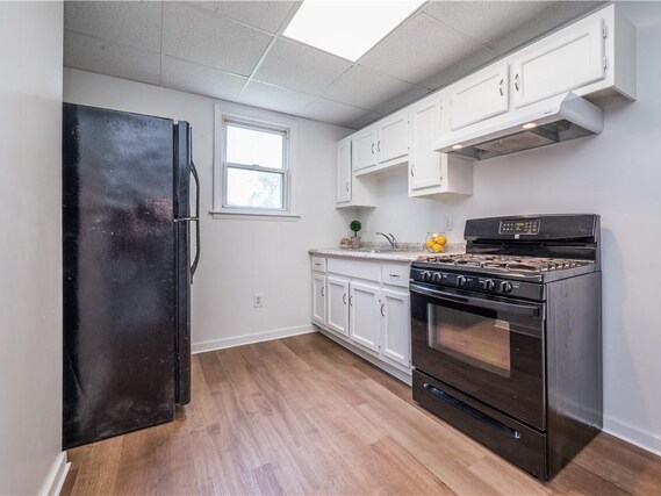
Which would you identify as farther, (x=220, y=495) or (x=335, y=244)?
(x=335, y=244)

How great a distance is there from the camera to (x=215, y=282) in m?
3.01

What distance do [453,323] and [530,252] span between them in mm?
698

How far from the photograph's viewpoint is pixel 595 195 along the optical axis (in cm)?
175

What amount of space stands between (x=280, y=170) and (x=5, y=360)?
2.77 meters

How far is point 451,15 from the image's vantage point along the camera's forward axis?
6.04 ft

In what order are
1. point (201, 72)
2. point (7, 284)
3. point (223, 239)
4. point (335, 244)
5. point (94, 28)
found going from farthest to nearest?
point (335, 244) → point (223, 239) → point (201, 72) → point (94, 28) → point (7, 284)

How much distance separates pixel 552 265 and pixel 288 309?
2.53 metres

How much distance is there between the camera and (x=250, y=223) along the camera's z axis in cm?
320

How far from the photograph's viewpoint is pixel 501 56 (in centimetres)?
221

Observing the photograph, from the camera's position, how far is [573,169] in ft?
6.04

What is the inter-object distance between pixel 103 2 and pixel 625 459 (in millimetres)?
3643

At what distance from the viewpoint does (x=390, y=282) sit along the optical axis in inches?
91.1

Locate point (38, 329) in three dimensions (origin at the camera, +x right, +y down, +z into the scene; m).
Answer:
(-1.09, 0.30, 1.17)

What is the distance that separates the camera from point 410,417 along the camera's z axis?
1847 mm

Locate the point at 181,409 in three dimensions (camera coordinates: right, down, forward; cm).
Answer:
(-93, 102, 196)

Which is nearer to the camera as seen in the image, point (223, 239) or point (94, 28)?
point (94, 28)

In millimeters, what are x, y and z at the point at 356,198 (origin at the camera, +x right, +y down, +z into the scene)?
(280, -545, 3378)

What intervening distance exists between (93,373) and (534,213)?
276cm

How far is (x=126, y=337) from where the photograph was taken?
67.1 inches

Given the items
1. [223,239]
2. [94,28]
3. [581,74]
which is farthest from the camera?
[223,239]

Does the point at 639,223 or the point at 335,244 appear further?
the point at 335,244

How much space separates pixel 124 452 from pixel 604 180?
9.60 ft
